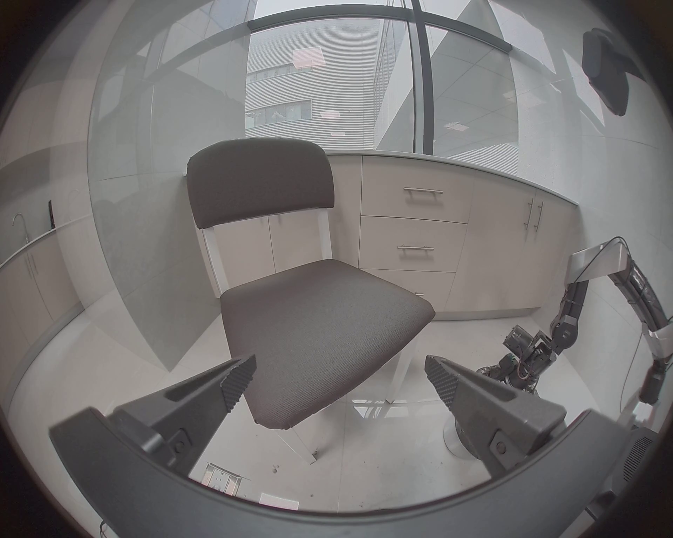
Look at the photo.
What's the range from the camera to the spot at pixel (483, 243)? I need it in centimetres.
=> 65.8cm
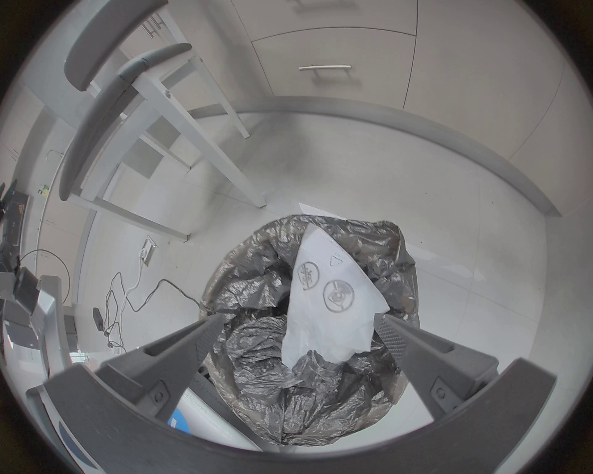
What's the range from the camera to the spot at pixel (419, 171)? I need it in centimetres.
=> 38.8cm
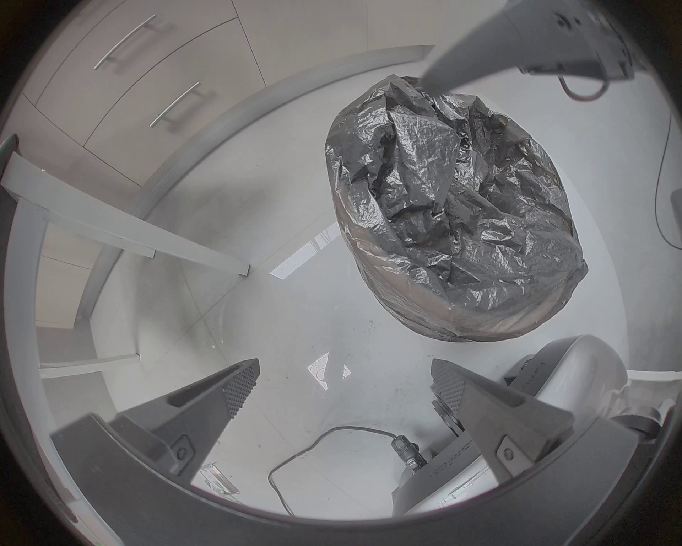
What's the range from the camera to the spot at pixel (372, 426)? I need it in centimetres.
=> 31.1cm
